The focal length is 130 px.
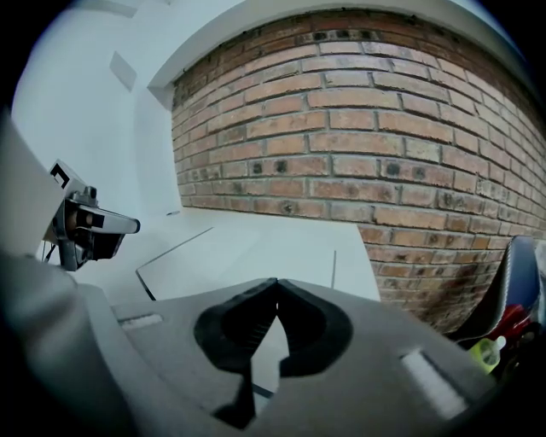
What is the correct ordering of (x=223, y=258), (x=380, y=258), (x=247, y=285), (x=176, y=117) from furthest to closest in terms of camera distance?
(x=176, y=117), (x=380, y=258), (x=223, y=258), (x=247, y=285)

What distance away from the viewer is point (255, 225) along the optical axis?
0.346 m

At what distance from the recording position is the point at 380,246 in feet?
1.010

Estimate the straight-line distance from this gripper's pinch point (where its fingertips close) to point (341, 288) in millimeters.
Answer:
105

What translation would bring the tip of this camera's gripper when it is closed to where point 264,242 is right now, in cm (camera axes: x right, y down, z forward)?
(-1.7, 0.2, 15.4)

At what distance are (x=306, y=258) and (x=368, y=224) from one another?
22.7 cm

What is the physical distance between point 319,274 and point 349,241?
12.2 cm

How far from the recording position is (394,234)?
0.282 m

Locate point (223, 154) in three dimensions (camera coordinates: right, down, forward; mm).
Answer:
(-188, -216, 417)

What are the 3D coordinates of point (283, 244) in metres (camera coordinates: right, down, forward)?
(0.015, 0.057, 0.252)

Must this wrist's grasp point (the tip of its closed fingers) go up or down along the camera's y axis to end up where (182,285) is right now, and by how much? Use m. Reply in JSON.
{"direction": "down", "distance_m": 0.047}

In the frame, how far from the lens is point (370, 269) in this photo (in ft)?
0.540

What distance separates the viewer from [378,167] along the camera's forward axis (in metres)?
0.257

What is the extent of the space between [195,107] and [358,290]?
2.475ft

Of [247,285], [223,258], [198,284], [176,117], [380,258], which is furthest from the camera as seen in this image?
[176,117]

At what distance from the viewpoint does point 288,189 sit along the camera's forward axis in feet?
1.203

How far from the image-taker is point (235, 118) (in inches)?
13.96

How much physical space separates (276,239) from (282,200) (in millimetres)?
150

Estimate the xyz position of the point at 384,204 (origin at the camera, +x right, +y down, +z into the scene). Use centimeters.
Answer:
(27.9, -2.9, 27.6)

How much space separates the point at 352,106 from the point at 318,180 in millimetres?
212

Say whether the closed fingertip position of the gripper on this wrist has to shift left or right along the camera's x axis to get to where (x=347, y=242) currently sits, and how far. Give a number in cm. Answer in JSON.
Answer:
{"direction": "right", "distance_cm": 15.3}

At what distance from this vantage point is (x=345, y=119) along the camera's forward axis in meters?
0.251

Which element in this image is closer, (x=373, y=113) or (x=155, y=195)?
(x=373, y=113)

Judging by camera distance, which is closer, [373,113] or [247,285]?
[247,285]

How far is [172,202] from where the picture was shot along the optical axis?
583 millimetres

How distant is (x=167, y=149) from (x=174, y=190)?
220 millimetres
